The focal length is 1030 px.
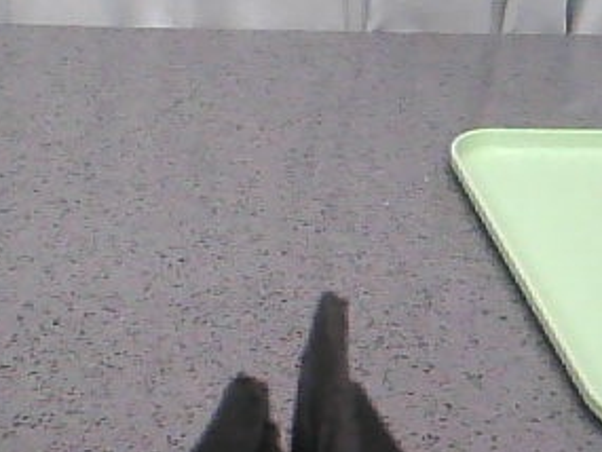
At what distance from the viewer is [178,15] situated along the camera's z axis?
757 mm

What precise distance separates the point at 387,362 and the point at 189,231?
0.13 meters

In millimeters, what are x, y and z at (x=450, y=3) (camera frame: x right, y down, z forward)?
(114, -169, 785)

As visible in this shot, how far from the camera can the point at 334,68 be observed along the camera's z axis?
2.347ft

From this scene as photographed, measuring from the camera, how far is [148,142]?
600 millimetres

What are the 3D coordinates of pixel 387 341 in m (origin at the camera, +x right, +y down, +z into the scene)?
(0.038, 0.051, 0.455)

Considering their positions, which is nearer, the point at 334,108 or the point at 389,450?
the point at 389,450

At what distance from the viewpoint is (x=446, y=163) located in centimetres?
60.7

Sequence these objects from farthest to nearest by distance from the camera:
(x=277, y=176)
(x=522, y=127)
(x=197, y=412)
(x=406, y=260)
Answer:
(x=522, y=127) → (x=277, y=176) → (x=406, y=260) → (x=197, y=412)

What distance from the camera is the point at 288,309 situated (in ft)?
1.54

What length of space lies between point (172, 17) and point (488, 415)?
1.451 ft

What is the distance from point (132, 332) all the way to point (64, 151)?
0.17 meters

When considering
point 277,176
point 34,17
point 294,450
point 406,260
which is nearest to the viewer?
point 294,450

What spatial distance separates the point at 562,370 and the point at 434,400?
0.209 feet

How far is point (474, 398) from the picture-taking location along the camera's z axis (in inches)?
16.81

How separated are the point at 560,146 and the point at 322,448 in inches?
21.52

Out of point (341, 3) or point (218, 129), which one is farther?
point (341, 3)

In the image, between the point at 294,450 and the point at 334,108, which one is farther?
the point at 334,108

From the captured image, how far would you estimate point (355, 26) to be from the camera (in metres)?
0.79

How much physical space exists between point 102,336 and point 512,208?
239mm

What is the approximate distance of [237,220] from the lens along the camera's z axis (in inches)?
20.96

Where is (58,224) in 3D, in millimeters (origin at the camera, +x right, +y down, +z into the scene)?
(-120, -1, 515)

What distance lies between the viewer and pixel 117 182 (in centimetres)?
55.6
